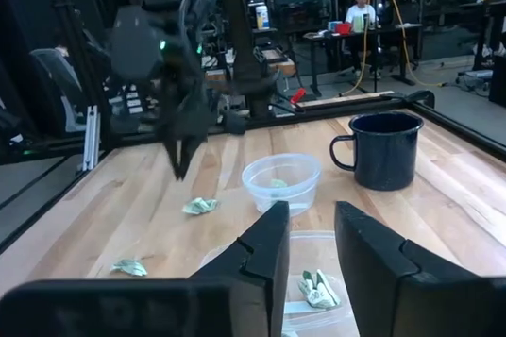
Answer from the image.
Query: Quick one: fingertip distance to the black mug?
Result: Around 334 mm
Query: On which side, left or right, of the fingers is the handle?
Result: Right
Query: Forward gap along the tool axis between gripper tips and the handle?
Result: Around 347 mm
